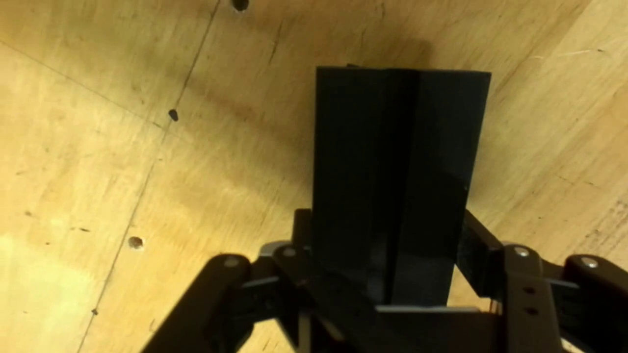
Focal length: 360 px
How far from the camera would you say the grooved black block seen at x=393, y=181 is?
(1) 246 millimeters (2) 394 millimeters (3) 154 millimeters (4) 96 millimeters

(3) 154 millimeters

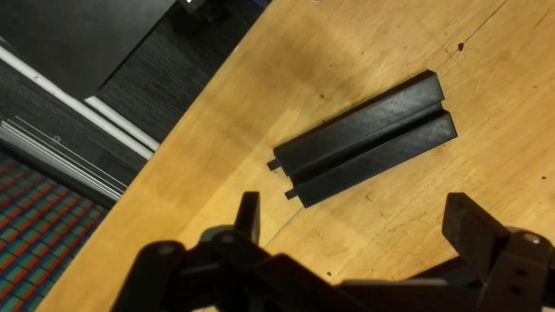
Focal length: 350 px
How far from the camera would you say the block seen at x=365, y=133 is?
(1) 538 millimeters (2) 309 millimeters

(2) 309 millimeters

